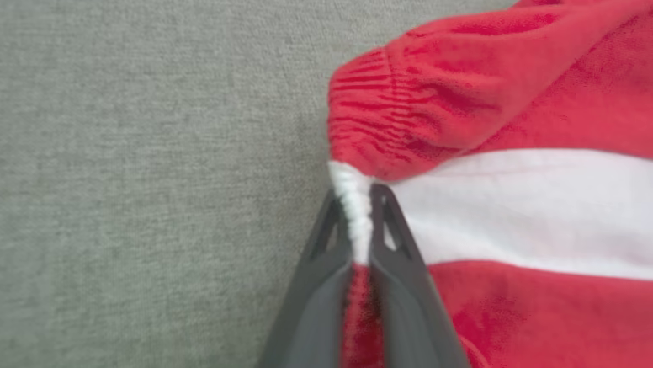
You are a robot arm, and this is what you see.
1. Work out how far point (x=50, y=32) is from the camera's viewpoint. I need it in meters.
0.135 meters
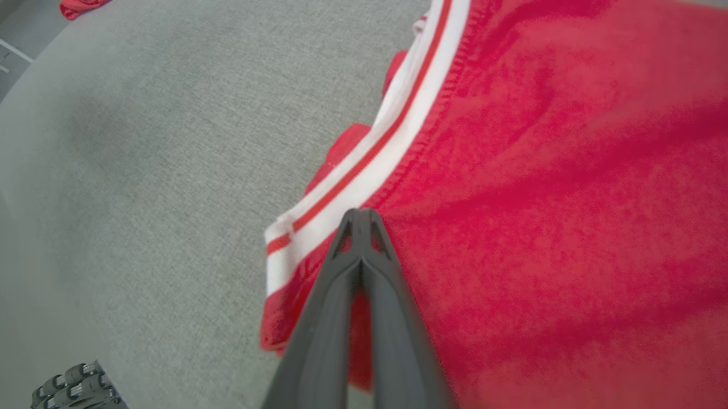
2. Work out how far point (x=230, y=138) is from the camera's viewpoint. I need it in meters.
0.158 meters
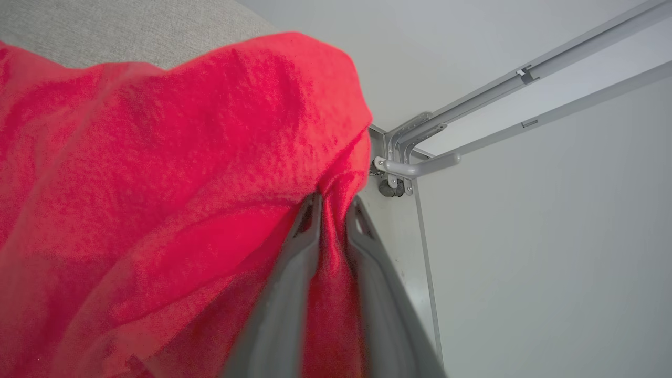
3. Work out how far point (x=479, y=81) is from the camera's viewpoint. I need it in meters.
0.730 meters
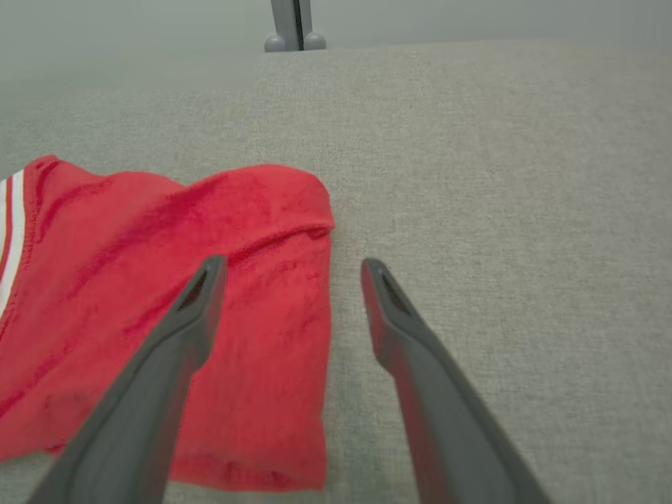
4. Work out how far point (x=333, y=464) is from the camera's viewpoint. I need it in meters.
0.151 meters
